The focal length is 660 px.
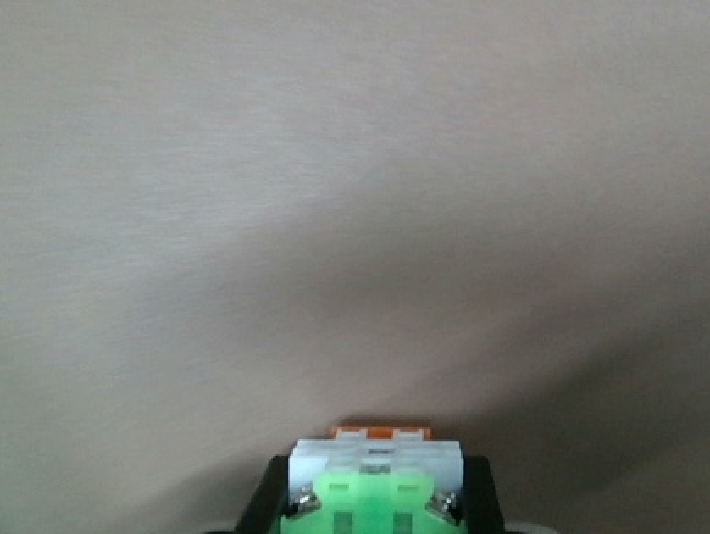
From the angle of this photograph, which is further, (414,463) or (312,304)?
(312,304)

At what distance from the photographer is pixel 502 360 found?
16.9 centimetres

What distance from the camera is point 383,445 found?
15.7 centimetres

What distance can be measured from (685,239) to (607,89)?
0.044 m

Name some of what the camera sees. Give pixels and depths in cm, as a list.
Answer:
- green button (373, 519): 14.0 cm

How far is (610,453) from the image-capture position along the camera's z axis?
0.171m

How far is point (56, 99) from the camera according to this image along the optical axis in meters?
0.166

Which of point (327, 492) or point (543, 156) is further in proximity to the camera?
point (543, 156)

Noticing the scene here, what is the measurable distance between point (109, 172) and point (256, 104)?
40mm

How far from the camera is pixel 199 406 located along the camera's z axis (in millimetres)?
173

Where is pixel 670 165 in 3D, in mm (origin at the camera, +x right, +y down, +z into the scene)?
(81, -26, 161)

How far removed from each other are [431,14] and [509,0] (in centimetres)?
2.0

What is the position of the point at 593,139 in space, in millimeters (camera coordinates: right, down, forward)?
(61, -32, 161)

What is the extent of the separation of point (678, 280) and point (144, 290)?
0.137 metres

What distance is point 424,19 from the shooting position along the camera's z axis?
0.523ft

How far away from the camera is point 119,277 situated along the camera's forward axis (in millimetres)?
170

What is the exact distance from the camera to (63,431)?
0.572 feet
